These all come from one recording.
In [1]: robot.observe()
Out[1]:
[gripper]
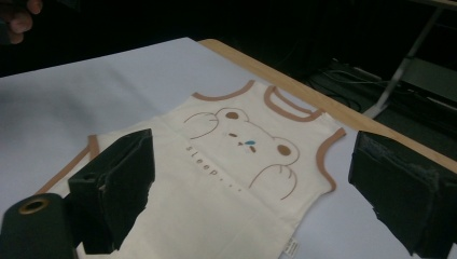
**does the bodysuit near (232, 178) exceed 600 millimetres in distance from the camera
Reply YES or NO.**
NO

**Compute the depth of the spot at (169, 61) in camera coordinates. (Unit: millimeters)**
Roughly 562 millimetres from the viewpoint.

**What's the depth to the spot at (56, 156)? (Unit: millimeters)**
The depth is 317 millimetres.

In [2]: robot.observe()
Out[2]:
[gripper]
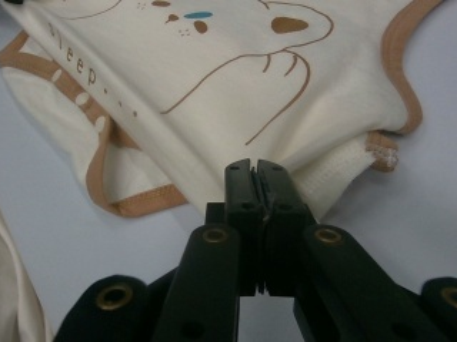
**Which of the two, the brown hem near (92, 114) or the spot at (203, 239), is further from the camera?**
The more distant is the brown hem near (92, 114).

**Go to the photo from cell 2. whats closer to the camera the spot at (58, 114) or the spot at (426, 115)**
The spot at (426, 115) is nearer the lens.

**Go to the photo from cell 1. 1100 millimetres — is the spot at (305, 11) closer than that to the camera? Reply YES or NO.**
NO

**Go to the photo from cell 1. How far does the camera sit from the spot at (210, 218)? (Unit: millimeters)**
268 millimetres from the camera.

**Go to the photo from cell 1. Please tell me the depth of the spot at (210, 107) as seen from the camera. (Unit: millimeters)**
It's roughly 431 millimetres from the lens.

